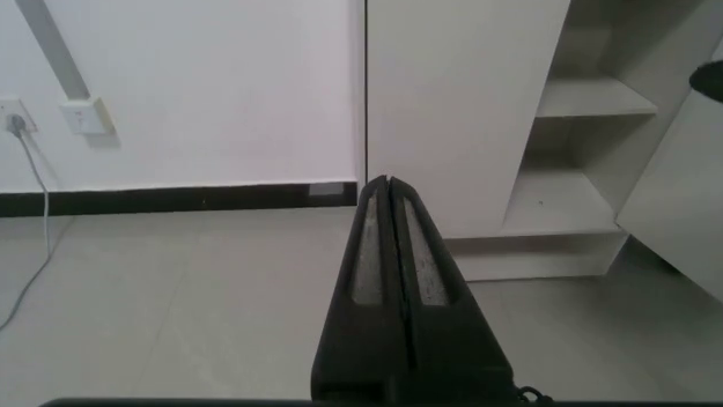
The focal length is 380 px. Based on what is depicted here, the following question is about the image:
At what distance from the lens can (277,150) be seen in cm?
69.4

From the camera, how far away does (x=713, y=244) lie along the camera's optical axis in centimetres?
46.2

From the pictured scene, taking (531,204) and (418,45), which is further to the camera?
(531,204)

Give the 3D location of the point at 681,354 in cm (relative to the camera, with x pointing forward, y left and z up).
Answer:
(54.8, -47.4, -22.4)

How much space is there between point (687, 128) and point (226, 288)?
2.253ft

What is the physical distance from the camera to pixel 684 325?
58.5 centimetres

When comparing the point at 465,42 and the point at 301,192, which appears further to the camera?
the point at 301,192

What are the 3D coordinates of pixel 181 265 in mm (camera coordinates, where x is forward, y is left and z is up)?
(652, 320, -109)

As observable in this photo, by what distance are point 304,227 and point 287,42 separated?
328mm

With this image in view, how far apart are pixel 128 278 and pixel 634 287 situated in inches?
34.29

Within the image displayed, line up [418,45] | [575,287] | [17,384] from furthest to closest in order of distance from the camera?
[575,287], [17,384], [418,45]

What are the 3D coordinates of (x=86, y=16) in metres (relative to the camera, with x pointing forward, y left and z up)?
(0.544, 0.410, 0.278)

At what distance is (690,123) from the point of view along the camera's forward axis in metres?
0.45

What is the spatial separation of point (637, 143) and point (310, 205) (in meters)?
0.56

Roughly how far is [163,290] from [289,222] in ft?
0.81

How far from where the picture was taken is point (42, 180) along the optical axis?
0.69m

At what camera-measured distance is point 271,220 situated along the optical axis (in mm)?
730

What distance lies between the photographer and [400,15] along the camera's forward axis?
363mm

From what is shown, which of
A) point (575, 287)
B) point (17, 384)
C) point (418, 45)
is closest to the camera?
point (418, 45)

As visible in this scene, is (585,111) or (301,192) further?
(301,192)

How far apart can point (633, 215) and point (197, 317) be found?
67.8 cm

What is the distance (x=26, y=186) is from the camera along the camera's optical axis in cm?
70.1

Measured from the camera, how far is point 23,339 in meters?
0.55
